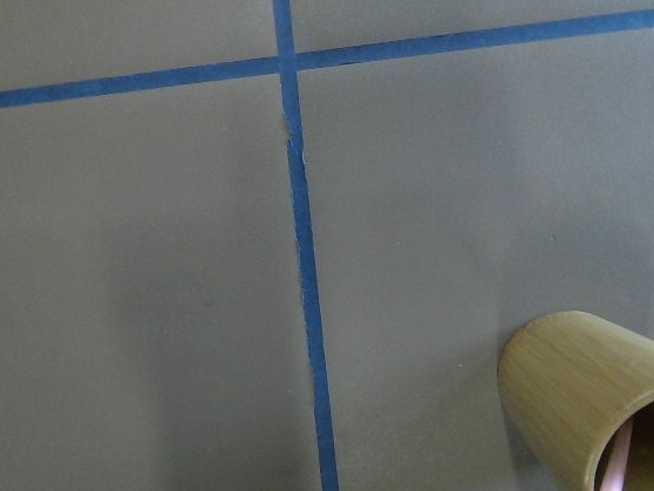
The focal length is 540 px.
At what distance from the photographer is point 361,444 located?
12.84 inches

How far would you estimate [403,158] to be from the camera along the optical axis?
0.317m

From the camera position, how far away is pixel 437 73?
31.3 cm

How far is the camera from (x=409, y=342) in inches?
12.65

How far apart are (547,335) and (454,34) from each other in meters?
0.176

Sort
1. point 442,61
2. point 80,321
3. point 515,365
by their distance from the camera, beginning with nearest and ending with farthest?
point 515,365
point 442,61
point 80,321

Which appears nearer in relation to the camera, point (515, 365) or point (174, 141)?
point (515, 365)

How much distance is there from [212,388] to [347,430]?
0.280 feet

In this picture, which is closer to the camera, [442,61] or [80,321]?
[442,61]

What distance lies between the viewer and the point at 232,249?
32.6 centimetres

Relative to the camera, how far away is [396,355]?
0.322 m

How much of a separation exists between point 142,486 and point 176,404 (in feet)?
0.185

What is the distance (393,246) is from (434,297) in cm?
3.8

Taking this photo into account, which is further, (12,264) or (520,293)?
(12,264)

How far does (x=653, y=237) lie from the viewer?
30.9 cm

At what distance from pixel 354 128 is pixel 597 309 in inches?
6.94

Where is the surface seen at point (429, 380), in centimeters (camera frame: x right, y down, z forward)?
(6.1, 8.0, 32.1)

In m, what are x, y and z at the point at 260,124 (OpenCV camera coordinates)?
(-0.039, -0.072, 0.321)

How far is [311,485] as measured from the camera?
1.080 feet

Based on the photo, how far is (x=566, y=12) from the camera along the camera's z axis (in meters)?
0.306

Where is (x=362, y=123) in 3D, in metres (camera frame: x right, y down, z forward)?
(0.021, -0.072, 0.317)

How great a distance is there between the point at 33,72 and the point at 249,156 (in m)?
0.142

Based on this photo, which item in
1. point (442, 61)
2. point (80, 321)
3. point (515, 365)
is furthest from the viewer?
point (80, 321)
